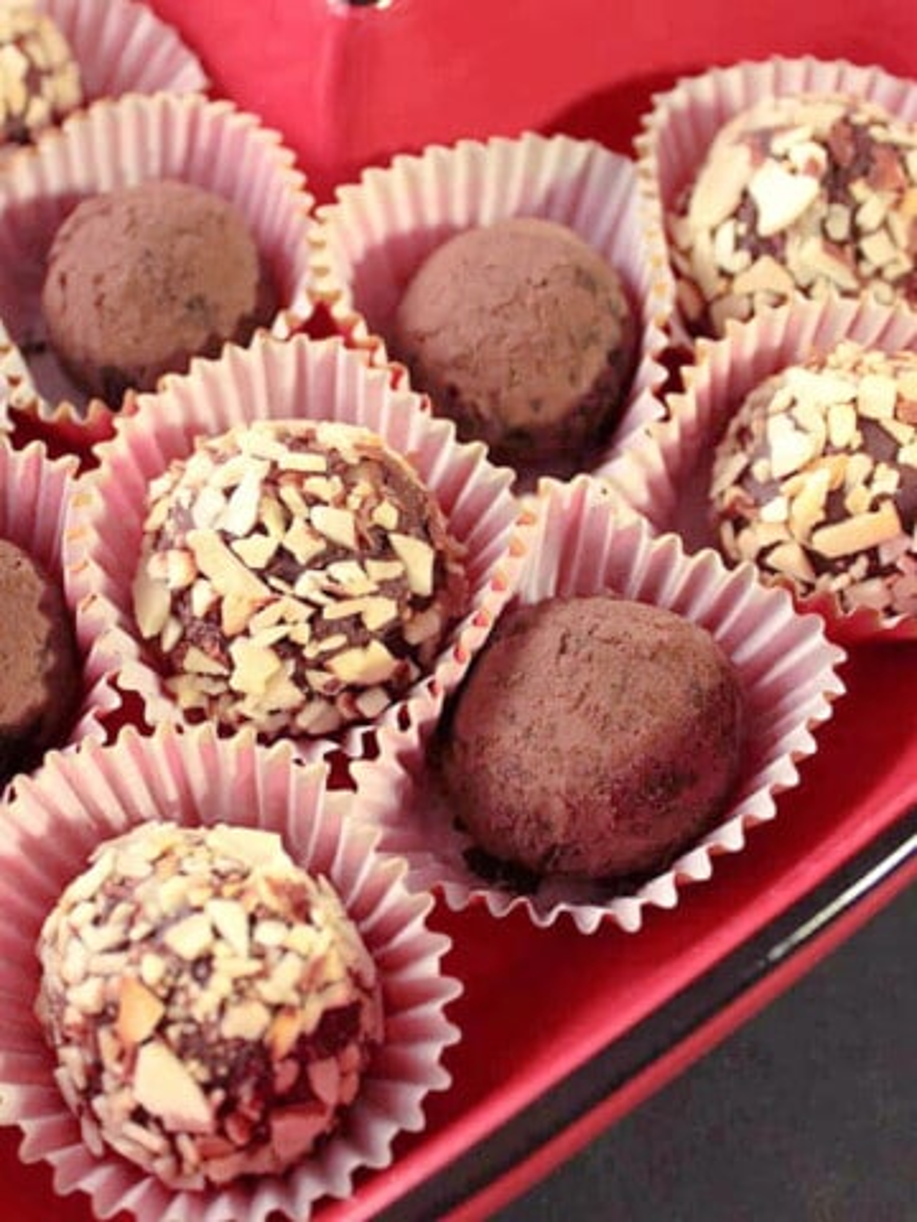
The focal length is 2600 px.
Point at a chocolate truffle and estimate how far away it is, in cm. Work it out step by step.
Pixel: (205, 1004)
Opposite edges: (141, 826), (266, 1172)
Apparent size = √((266 - 141)² + (1172 - 826)²) = 368 px
Physical size ≈ 3.0 cm
Depth = focal length × physical size / apparent size = 2600 × 3.0 / 368 = 21.2 cm
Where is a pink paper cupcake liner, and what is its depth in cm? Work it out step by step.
Pixel: (683, 589)
Opposite edges: (413, 884), (765, 589)
Apparent size = √((765 - 413)² + (884 - 589)²) = 459 px
Physical size ≈ 4.4 cm
Depth = focal length × physical size / apparent size = 2600 × 4.4 / 459 = 24.9 cm
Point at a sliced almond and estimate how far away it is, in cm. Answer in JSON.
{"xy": [169, 1090], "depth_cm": 21.1}
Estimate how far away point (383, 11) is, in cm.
27.3
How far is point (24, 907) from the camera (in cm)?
23.2
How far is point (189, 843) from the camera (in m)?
0.22
